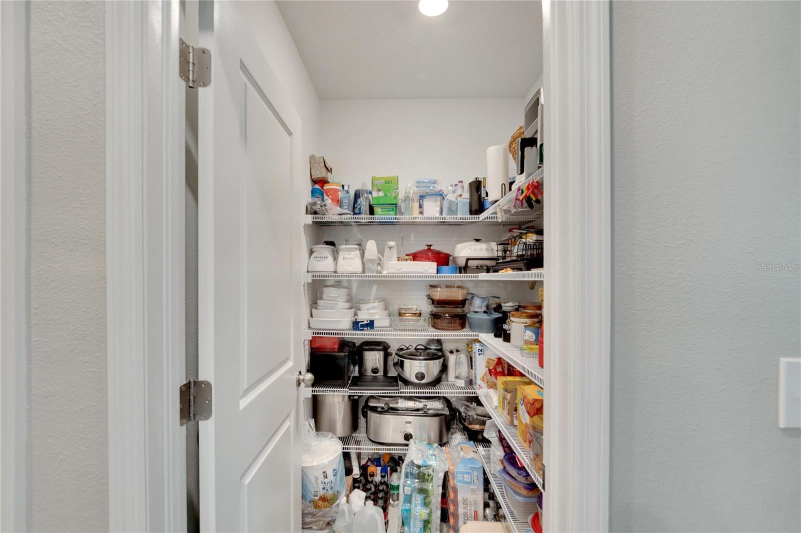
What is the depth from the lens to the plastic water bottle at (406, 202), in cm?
189.7
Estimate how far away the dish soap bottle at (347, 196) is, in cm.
182.2
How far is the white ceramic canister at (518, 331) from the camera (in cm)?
118.2
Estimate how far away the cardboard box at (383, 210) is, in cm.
182.8
